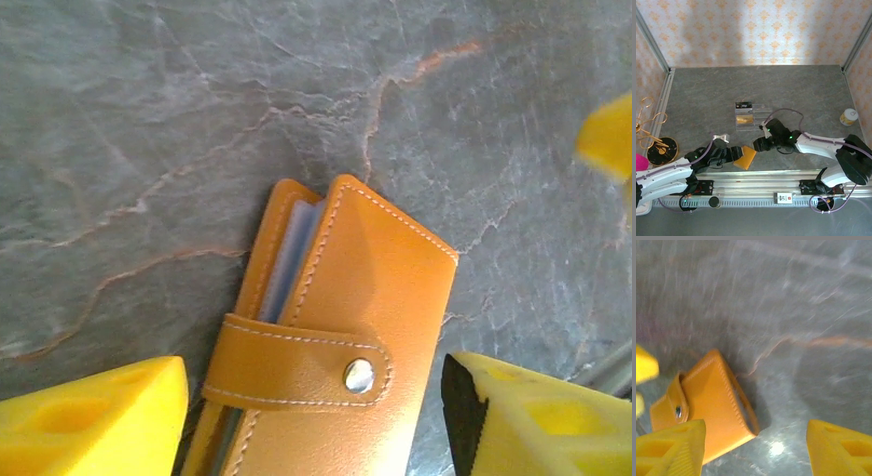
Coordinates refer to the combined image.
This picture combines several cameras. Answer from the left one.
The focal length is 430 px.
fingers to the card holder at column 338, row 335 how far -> 2.4 centimetres, roughly.
